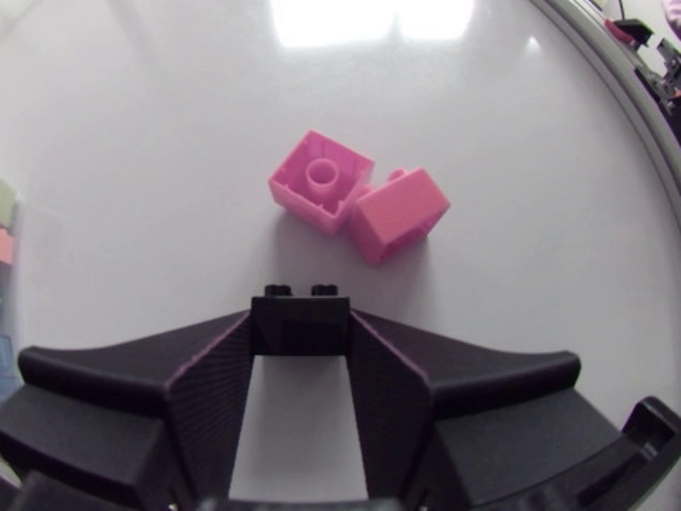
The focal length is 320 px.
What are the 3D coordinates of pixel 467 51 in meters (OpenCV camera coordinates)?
(0.098, -0.143, 0.187)

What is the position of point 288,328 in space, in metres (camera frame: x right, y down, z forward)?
(-0.016, 0.024, 0.101)

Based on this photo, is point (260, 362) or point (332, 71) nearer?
point (260, 362)

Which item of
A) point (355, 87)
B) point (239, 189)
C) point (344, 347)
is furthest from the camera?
point (355, 87)

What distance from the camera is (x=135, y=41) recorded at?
7.10 inches

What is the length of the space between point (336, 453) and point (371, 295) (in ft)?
0.22

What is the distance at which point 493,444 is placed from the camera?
37mm

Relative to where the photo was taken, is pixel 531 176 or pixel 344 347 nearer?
pixel 344 347

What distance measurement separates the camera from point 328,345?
0.335ft

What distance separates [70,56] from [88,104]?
0.367ft

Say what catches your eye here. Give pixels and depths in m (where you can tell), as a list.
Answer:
- small black brick (301, 325): 0.101 m
- red bricks (358, 198)

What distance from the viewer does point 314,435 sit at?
11.6 cm

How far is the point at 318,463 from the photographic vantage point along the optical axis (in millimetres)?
113

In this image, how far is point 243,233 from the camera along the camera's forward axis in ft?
0.46

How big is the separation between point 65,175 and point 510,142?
0.900ft

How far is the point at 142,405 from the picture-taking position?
0.119 ft

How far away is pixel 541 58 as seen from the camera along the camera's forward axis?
196mm

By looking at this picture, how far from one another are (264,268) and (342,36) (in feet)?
0.55
